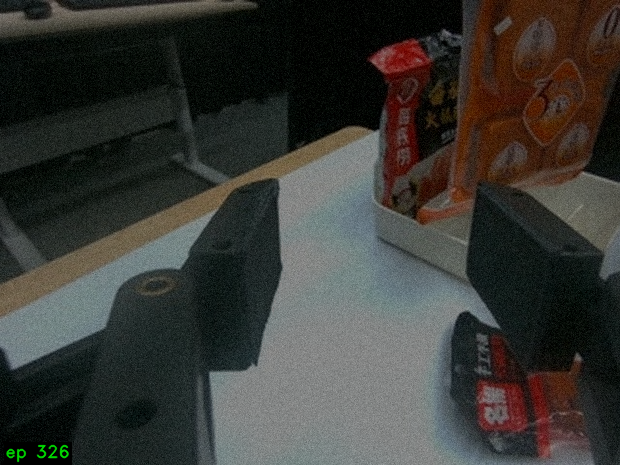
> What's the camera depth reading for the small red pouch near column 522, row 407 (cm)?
28.3
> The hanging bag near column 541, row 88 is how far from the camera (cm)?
28.4
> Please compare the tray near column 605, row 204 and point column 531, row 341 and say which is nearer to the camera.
point column 531, row 341
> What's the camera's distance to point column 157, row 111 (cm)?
181.7
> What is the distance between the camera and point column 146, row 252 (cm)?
46.5
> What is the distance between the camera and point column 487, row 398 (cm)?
29.6
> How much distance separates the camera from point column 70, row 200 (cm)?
184.2
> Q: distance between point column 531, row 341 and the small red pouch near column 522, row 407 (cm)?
25.0
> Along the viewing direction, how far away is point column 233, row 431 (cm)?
29.7
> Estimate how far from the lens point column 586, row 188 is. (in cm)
40.5
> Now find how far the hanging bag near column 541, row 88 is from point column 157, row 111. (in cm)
177.4
